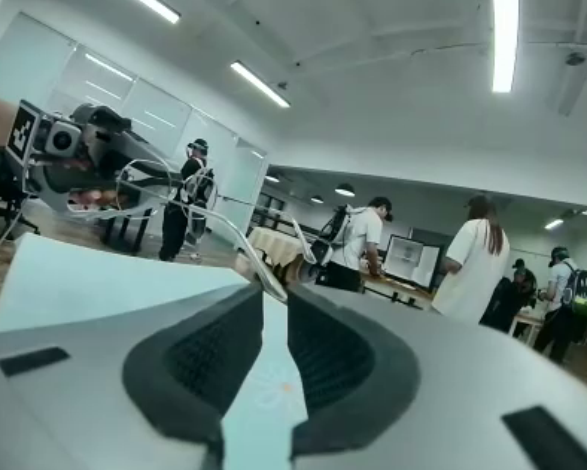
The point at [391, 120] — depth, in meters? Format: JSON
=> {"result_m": 3.57}
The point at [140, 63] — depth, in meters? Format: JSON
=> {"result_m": 2.74}
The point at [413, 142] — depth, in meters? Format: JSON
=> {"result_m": 3.33}
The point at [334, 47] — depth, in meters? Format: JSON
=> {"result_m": 2.70}
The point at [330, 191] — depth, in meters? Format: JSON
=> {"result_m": 5.75}
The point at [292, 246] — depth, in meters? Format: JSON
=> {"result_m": 3.35}
